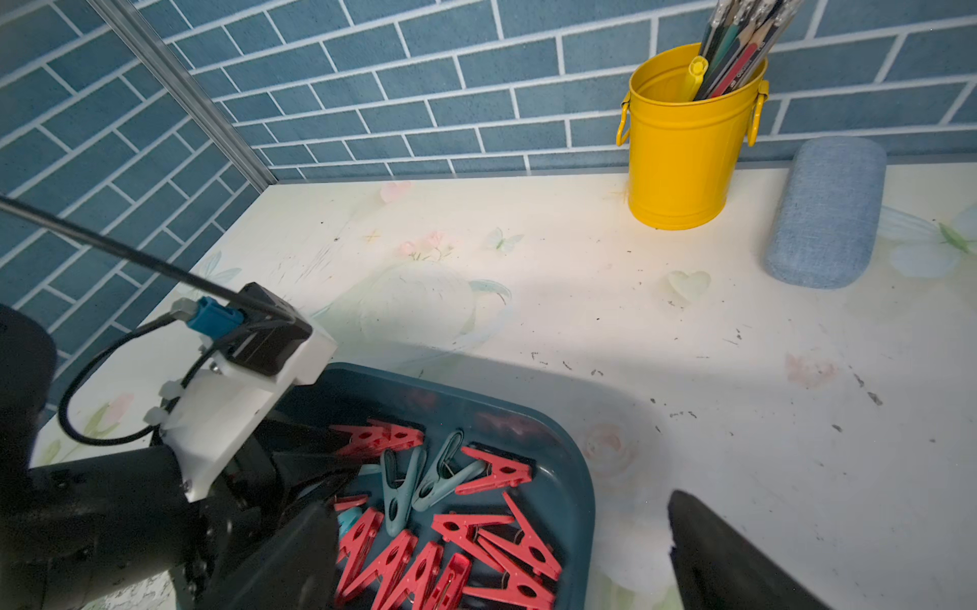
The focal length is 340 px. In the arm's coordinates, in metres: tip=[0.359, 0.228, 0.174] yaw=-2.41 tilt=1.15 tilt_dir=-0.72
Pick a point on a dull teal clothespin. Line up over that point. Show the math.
Dull teal clothespin: at (439, 481)
Where the gripper would land: (561, 565)
Gap right in the image ≈ -0.083 m
Gap up in the image ≈ 0.049 m
Image right, in the arm's axes = (cos(yaw), sin(yaw)) = (cos(-2.41), sin(-2.41)) = (-0.744, -0.668)
Image up, in the arm's axes = (-sin(yaw), cos(yaw)) = (0.668, -0.744)
Move = gap right × image right + gap up × image up = -0.083 × (-0.744, -0.668) + 0.049 × (0.668, -0.744) = (0.094, 0.019) m
Goal = tip + move = (0.359, 0.228) + (0.094, 0.019) = (0.453, 0.247) m
Distance to move = √(0.094² + 0.019²) = 0.096 m
Lined up before moving (within 0.02 m)? 0.096 ≥ 0.02, so no
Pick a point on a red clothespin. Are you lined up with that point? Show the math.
Red clothespin: at (456, 528)
Where the gripper would land: (561, 565)
Gap right in the image ≈ -0.071 m
Gap up in the image ≈ 0.022 m
Image right, in the arm's axes = (cos(yaw), sin(yaw)) = (cos(-2.41), sin(-2.41)) = (-0.744, -0.668)
Image up, in the arm's axes = (-sin(yaw), cos(yaw)) = (0.668, -0.744)
Move = gap right × image right + gap up × image up = -0.071 × (-0.744, -0.668) + 0.022 × (0.668, -0.744) = (0.068, 0.031) m
Goal = tip + move = (0.359, 0.228) + (0.068, 0.031) = (0.427, 0.259) m
Distance to move = √(0.068² + 0.031²) = 0.075 m
Lined up (within 0.02 m)? 0.075 ≥ 0.02, so no
